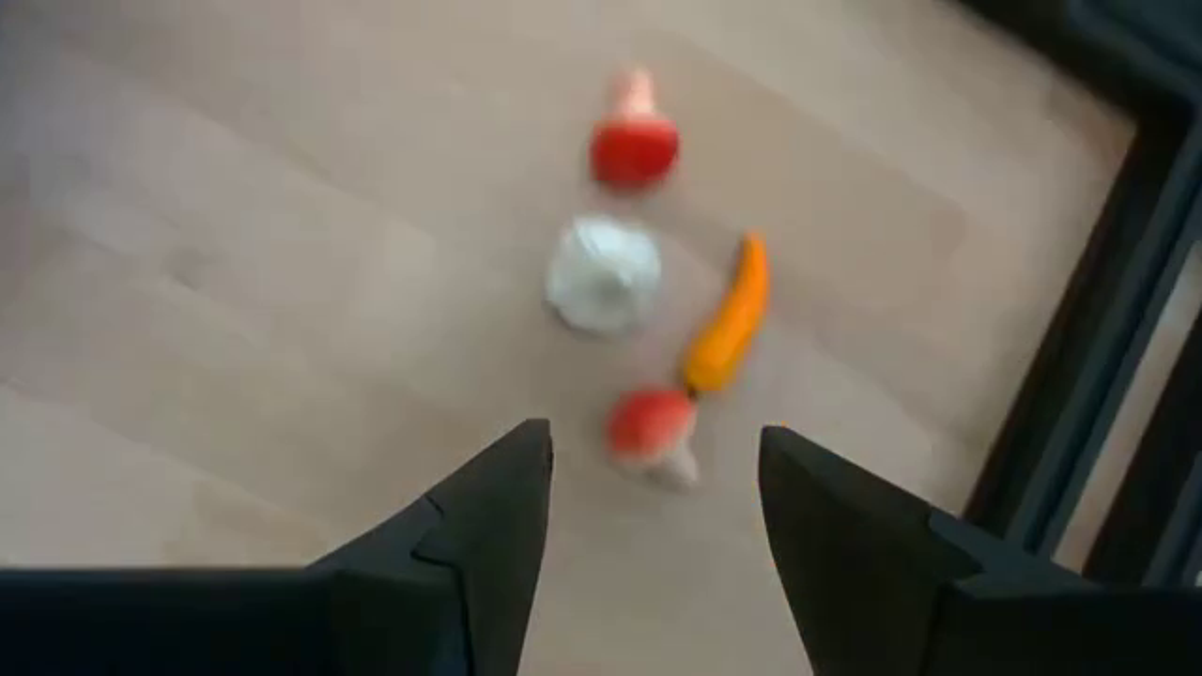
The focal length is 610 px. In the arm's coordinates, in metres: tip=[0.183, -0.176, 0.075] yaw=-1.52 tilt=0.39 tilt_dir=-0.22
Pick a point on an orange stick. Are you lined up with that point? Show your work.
Orange stick: pixel (731, 318)
Where the gripper would land: (609, 400)
Gap right in the image ≈ 0.038 m
Gap up in the image ≈ 0.026 m
Image right, in the arm's axes = (cos(yaw), sin(yaw)) = (cos(-1.52), sin(-1.52)) = (0.051, -0.999)
Image up, in the arm's axes = (-sin(yaw), cos(yaw)) = (0.999, 0.051)
Move = gap right · image right + gap up · image up = 0.038 · (0.051, -0.999) + 0.026 · (0.999, 0.051) = (0.028, -0.037) m
New position = tip + move = (0.183, -0.176) + (0.028, -0.037) = (0.211, -0.213) m
Length of the move = √(0.028² + (-0.037)²) = 0.046 m
Lined up (within 0.02 m)? 0.046 ≥ 0.02, so no
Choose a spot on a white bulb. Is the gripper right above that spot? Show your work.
White bulb: pixel (601, 275)
Where the gripper would land: (609, 400)
Gap right in the image ≈ -0.004 m
Gap up in the image ≈ 0.038 m
Image right, in the arm's axes = (cos(yaw), sin(yaw)) = (cos(-1.52), sin(-1.52)) = (0.051, -0.999)
Image up, in the arm's axes = (-sin(yaw), cos(yaw)) = (0.999, 0.051)
Move = gap right · image right + gap up · image up = -0.004 · (0.051, -0.999) + 0.038 · (0.999, 0.051) = (0.038, 0.006) m
New position = tip + move = (0.183, -0.176) + (0.038, 0.006) = (0.221, -0.170) m
Length of the move = √(0.038² + 0.006²) = 0.038 m
Lined up (within 0.02 m)? 0.038 ≥ 0.02, so no
